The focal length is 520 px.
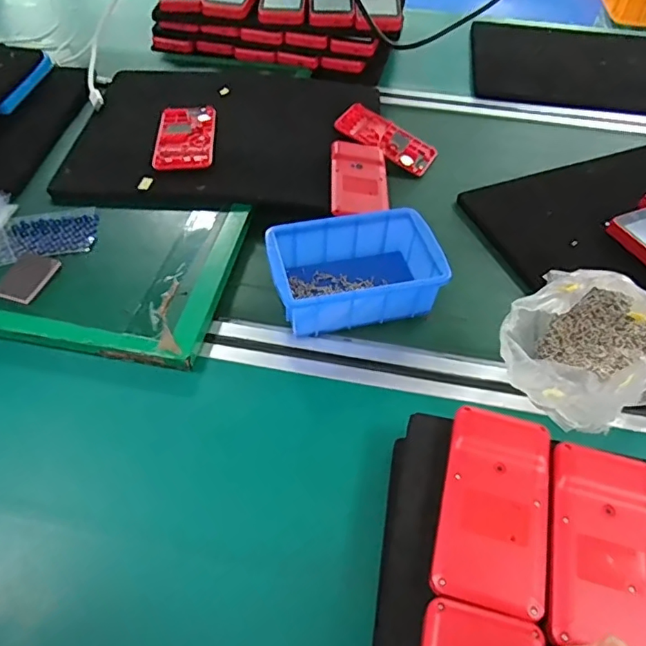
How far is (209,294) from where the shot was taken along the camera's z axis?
0.472 metres

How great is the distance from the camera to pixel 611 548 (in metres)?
0.301

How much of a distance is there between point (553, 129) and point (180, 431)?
60.0cm

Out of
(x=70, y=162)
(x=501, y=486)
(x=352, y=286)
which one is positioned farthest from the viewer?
(x=70, y=162)

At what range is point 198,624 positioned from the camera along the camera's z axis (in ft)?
1.125

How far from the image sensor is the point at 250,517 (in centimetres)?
37.8

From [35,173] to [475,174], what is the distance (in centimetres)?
49.9

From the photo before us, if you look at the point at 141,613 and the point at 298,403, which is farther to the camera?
the point at 298,403

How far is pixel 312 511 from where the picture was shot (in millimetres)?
374

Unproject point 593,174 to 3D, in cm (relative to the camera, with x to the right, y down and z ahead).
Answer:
(31.7, -17.4, 60.8)

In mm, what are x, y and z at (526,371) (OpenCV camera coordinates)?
(153, 37, 390)

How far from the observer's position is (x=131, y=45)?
31.23 inches

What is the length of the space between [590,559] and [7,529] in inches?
15.17

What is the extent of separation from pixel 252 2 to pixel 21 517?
69.5 cm

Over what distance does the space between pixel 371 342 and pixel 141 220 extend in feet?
0.868

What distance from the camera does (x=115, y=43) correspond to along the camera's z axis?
80.1cm

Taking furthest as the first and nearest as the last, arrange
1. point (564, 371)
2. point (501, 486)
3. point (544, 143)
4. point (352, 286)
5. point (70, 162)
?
point (544, 143), point (70, 162), point (352, 286), point (564, 371), point (501, 486)

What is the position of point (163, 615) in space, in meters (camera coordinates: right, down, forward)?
(-0.107, 0.195, 0.345)

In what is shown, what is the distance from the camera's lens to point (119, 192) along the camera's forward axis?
538mm

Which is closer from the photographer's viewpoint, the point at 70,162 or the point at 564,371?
the point at 564,371

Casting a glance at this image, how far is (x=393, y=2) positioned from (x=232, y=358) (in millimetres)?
581

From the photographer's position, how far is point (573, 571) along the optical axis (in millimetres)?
293

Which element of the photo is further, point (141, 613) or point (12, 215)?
point (12, 215)
